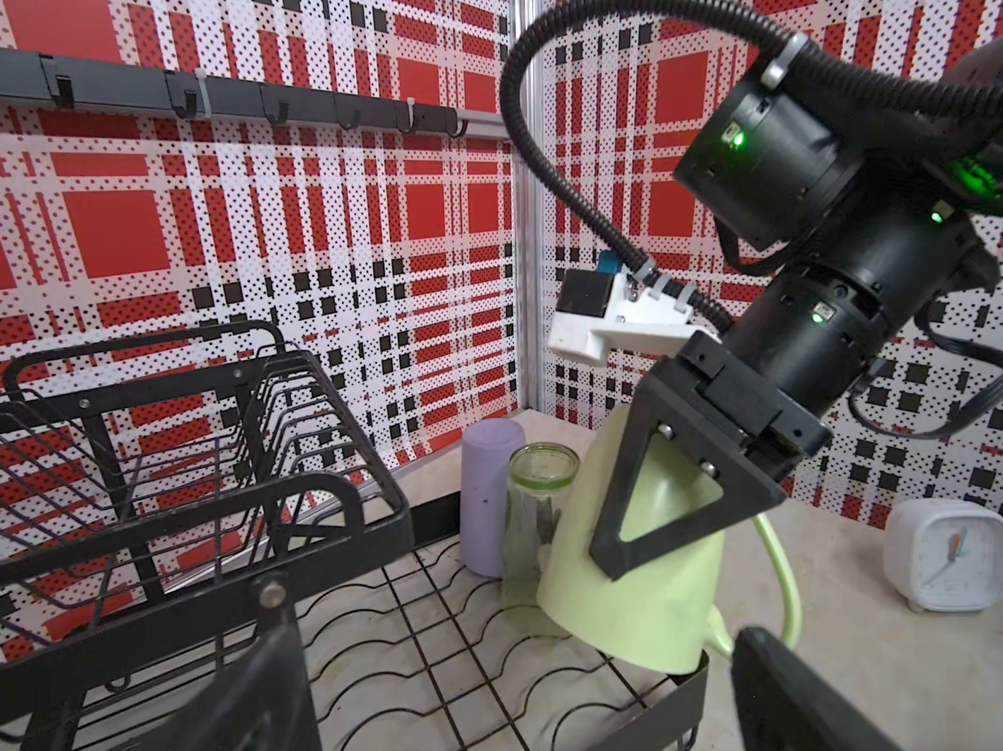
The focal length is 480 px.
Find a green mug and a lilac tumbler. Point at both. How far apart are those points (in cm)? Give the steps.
Green mug: pixel (648, 616), depth ~ 20.8 cm
Lilac tumbler: pixel (493, 437), depth ~ 45.8 cm
Difference across the image ~ 9.1 cm
Depth difference = 45.8 - 20.8 = 25.0 cm
Distance = sqrt(difference across the image**2 + depth difference**2) = sqrt(9.1**2 + 25.0**2) = 26.6 cm
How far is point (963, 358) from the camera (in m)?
0.514
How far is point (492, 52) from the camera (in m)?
0.713
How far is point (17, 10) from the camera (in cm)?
36.4
